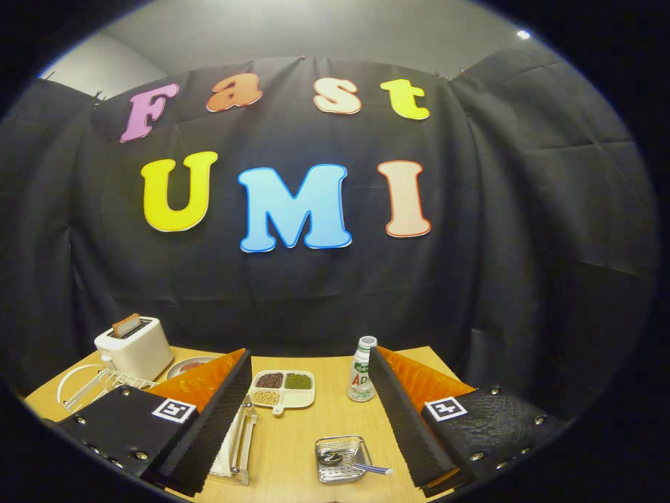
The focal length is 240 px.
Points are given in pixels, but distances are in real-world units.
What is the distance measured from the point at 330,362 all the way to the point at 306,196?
58.4 centimetres

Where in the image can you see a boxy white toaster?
(134, 347)

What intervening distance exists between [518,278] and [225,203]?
101.0cm

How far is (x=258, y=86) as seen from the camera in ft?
2.200

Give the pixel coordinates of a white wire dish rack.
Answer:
[93,386]

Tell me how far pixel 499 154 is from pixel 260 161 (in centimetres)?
84.7

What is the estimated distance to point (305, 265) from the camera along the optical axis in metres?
0.743

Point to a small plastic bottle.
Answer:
[362,371]

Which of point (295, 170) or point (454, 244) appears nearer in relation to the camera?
point (295, 170)

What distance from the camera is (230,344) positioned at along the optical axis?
28.69 inches

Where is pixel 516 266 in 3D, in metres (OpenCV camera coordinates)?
(0.617, 0.051, 0.635)

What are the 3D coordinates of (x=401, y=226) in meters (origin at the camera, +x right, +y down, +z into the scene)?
(0.222, -0.096, 0.772)

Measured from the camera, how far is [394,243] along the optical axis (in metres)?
0.774

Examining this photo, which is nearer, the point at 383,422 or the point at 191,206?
the point at 383,422

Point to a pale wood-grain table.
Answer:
(293, 453)

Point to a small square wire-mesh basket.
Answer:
(342, 460)

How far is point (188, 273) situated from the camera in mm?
694

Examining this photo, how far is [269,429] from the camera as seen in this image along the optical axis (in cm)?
33.5

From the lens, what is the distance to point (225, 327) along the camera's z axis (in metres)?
0.723

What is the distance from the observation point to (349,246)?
757 mm

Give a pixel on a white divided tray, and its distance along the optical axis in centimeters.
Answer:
(283, 390), 46.6 centimeters

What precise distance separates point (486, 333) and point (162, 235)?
48.51 inches
